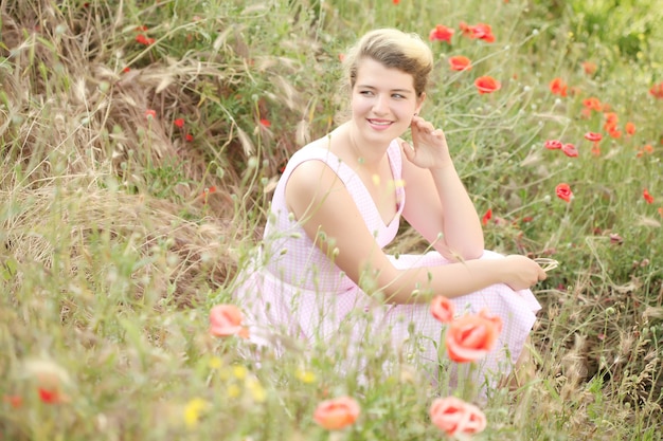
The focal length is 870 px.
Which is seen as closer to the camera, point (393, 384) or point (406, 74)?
point (393, 384)

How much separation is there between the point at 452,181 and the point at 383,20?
1815mm

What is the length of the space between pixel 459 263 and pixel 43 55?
192 centimetres

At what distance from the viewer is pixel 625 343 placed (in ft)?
8.36

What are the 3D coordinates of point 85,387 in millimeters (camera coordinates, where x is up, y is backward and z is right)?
(-293, -1515, -431)

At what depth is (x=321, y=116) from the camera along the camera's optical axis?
148 inches

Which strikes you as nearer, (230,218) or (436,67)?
(230,218)

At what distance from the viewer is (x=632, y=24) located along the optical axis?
5867mm

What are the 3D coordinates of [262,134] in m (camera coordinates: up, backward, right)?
(0.36, -3.58, -0.29)

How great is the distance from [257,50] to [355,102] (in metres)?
1.18

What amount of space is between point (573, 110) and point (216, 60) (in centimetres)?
202

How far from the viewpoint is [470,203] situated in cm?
301

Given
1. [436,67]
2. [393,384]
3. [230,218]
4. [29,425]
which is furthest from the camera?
[436,67]

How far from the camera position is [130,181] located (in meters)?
3.13

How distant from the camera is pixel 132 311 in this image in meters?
2.31

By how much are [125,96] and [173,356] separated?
1970 mm

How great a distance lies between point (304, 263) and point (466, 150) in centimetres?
138

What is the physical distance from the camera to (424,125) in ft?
9.45

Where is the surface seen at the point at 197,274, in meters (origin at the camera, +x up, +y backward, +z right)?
(-0.19, -3.08, -0.48)

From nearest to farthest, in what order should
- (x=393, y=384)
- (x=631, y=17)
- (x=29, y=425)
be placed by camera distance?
(x=29, y=425)
(x=393, y=384)
(x=631, y=17)

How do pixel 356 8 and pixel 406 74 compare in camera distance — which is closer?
pixel 406 74

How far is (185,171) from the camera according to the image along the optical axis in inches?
139

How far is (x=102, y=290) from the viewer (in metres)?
1.98
